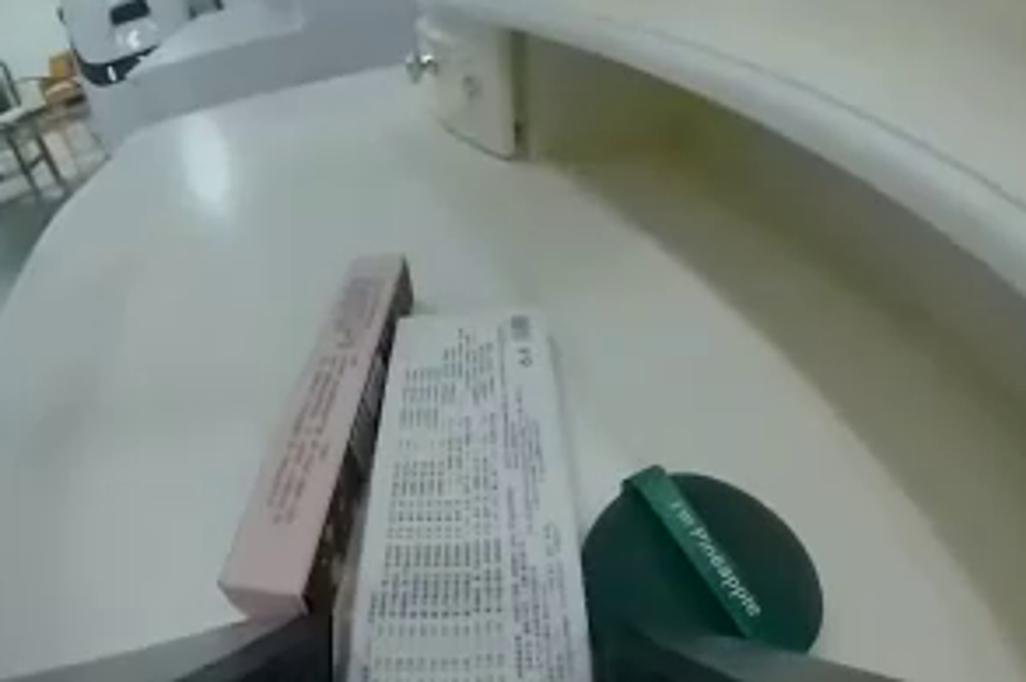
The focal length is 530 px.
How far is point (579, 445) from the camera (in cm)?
14.9
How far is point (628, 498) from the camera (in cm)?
12.3
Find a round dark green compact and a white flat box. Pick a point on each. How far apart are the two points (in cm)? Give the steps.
Round dark green compact: at (702, 564), depth ≈ 10.6 cm
White flat box: at (470, 515), depth ≈ 12.1 cm
Gap across the image ≈ 5.1 cm
Depth gap = 12.1 − 10.6 = 1.5 cm
Straight-line distance = √(gap across the image² + depth gap²) = √(5.1² + 1.5²) = 5.3 cm
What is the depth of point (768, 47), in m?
0.127
